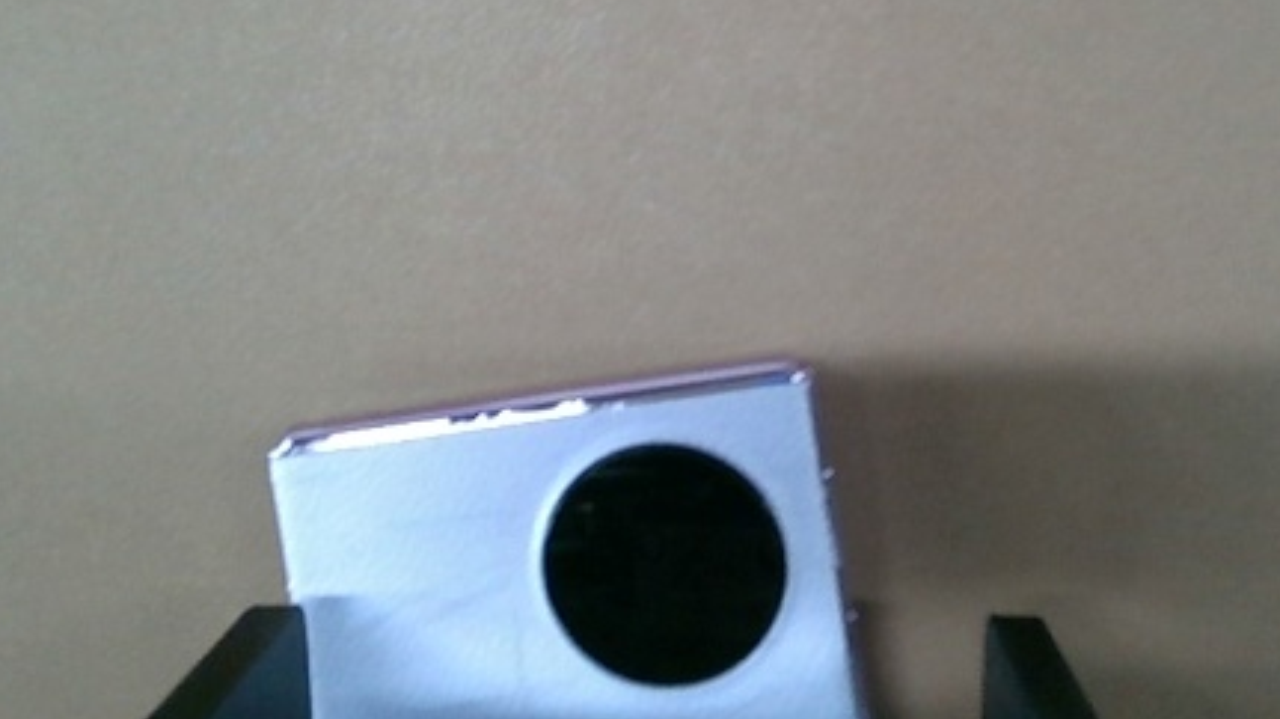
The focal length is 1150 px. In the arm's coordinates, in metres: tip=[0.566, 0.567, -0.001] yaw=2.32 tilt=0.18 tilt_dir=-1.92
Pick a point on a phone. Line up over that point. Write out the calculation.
Phone: at (583, 664)
Where the gripper would land: (656, 642)
Error right in the image ≈ -0.006 m
Error up in the image ≈ 0.003 m
Image right, in the arm's axes = (cos(yaw), sin(yaw)) = (cos(2.32), sin(2.32)) = (-0.681, 0.732)
Image up, in the arm's axes = (-sin(yaw), cos(yaw)) = (-0.732, -0.681)
Move = error right * image right + error up * image up = -0.006 * (-0.681, 0.732) + 0.003 * (-0.732, -0.681) = (0.002, -0.006) m
Target = tip + move = (0.566, 0.567) + (0.002, -0.006) = (0.568, 0.561) m
Distance to move = sqrt(0.002^2 + (-0.006)^2) = 0.006 m
Lined up to begin with (within 0.02 m)? 0.006 < 0.02, so yes
